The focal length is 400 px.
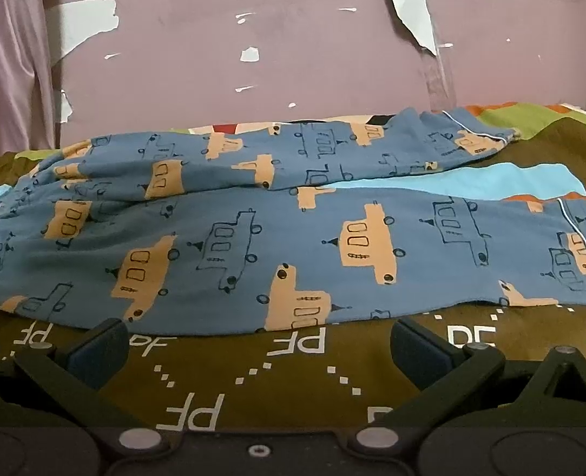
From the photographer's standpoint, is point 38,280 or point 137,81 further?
point 137,81

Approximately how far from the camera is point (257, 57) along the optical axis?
21.48 inches

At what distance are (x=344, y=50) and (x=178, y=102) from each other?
0.264 metres

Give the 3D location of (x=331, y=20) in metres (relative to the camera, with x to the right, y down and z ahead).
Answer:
(0.060, -0.307, 0.514)

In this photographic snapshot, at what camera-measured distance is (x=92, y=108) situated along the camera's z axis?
583 mm

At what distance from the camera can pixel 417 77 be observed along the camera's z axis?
55.3 cm

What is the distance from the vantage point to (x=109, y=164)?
16.26 inches

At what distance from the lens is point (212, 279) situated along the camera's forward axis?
0.293 meters

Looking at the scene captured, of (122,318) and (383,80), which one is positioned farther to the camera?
(383,80)

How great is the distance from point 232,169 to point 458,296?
23.4cm

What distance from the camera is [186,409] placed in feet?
0.618

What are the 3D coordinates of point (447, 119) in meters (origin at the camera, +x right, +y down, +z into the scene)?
(0.207, -0.154, 0.493)

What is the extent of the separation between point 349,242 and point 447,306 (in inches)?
4.04

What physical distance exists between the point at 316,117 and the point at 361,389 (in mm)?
475

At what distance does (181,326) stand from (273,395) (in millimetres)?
94

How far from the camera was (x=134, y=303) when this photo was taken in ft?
0.923

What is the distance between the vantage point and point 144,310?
274 millimetres

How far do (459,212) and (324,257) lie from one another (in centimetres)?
12.9

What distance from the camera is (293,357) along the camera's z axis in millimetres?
213

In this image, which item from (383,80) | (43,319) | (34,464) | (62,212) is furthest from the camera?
(383,80)

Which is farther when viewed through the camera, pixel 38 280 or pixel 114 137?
pixel 114 137

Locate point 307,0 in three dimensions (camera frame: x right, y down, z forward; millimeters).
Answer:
(26, -332, 500)

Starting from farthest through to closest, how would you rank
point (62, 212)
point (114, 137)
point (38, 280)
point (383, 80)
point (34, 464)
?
1. point (383, 80)
2. point (114, 137)
3. point (62, 212)
4. point (38, 280)
5. point (34, 464)
